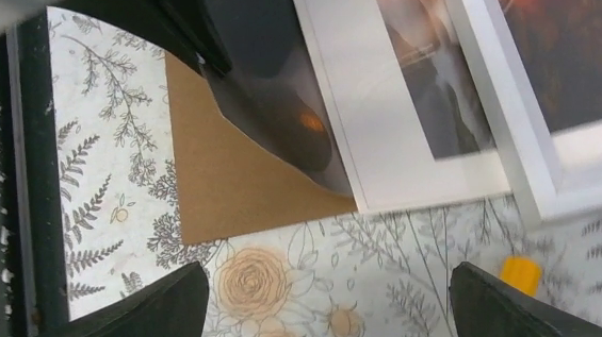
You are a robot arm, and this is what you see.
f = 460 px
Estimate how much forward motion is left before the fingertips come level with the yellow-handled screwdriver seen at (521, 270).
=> Around 0.04 m forward.
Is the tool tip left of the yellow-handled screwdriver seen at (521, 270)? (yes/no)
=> Yes.
